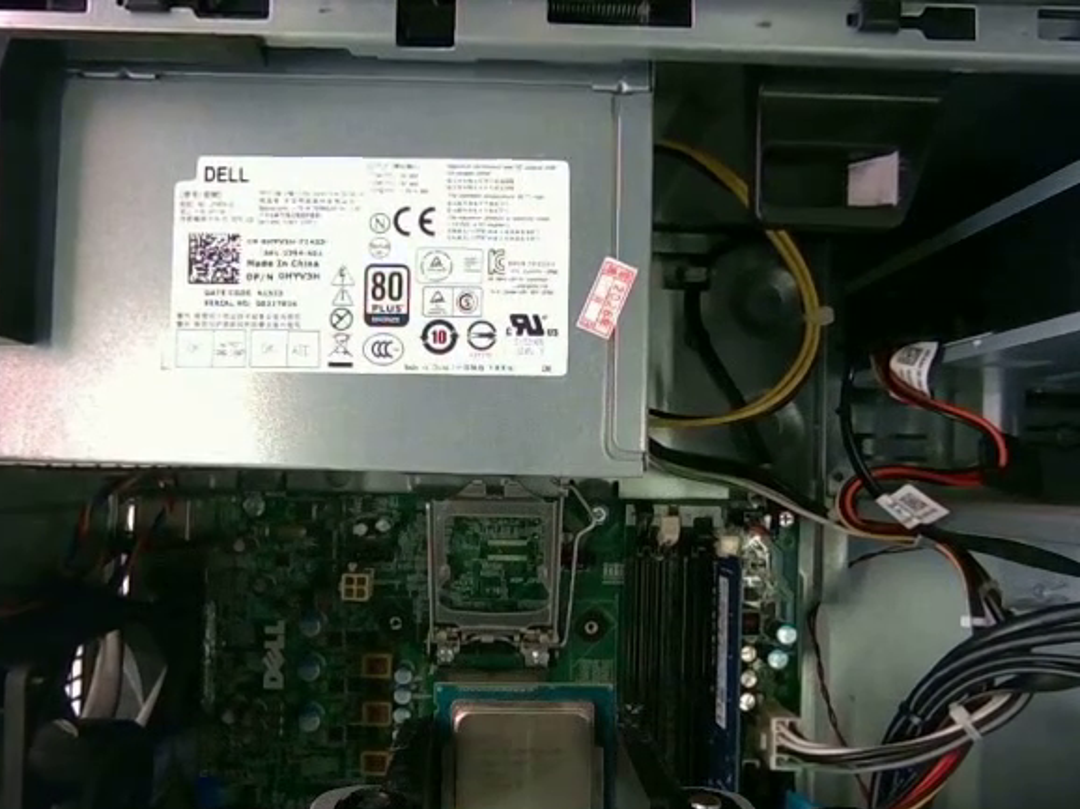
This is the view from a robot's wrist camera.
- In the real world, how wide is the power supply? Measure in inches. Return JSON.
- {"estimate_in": 3}
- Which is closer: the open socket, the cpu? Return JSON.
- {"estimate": "cpu"}
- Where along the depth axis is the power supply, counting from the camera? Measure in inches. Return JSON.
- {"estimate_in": 6}
